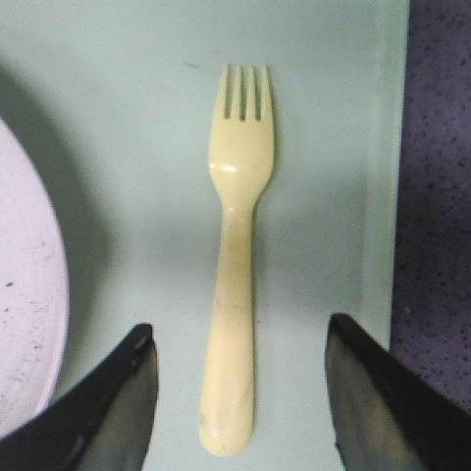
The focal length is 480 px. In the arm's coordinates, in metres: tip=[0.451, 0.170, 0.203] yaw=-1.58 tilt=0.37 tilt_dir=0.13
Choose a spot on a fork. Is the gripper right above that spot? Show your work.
Fork: at (240, 137)
Going straight down, the gripper lands at: (261, 302)
Gap right in the image ≈ -0.007 m
Gap up in the image ≈ 0.067 m
Image right, in the arm's axes = (cos(yaw), sin(yaw)) = (cos(-1.58), sin(-1.58)) = (-0.009, -1.000)
Image up, in the arm's axes = (-sin(yaw), cos(yaw)) = (1.000, -0.009)
Move = gap right × image right + gap up × image up = -0.007 × (-0.009, -1.000) + 0.067 × (1.000, -0.009) = (0.067, 0.006) m
New position = tip + move = (0.451, 0.170) + (0.067, 0.006) = (0.518, 0.176) m
Length of the move = √(0.067² + 0.006²) = 0.067 m
Lined up (within 0.02 m)? 0.067 ≥ 0.02, so no
